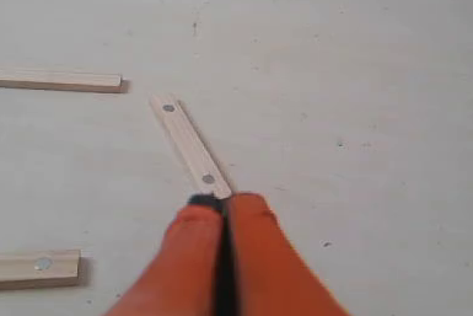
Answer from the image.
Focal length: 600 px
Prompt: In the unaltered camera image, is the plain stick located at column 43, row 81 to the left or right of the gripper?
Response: left

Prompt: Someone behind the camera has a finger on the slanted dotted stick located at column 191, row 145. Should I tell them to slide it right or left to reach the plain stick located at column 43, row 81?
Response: left

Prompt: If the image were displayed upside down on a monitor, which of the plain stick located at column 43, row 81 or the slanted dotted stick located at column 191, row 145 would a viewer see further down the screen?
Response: the plain stick

